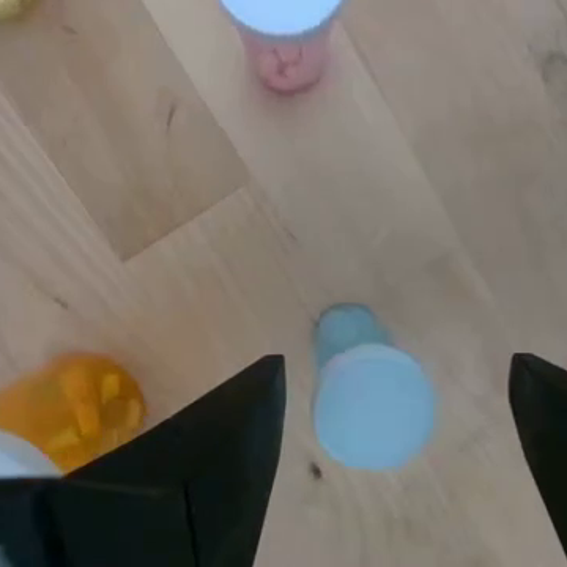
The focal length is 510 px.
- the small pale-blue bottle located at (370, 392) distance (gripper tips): 0.8 centimetres
